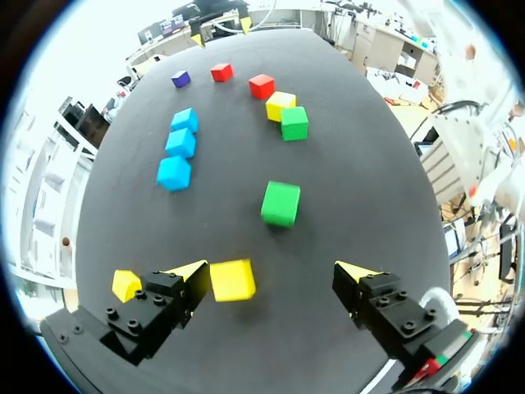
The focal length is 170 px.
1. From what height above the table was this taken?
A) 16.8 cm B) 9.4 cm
A
